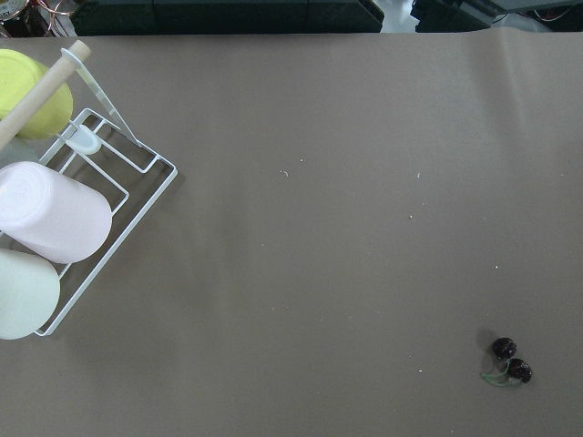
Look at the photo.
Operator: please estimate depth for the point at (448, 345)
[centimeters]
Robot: 47.9 centimeters
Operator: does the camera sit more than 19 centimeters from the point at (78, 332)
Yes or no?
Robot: Yes
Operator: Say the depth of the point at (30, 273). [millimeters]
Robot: 348 millimeters
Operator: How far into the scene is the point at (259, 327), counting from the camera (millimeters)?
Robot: 466 millimeters
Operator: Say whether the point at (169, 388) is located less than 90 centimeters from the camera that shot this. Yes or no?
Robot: Yes
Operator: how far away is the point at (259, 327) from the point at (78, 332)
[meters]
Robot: 0.191 meters
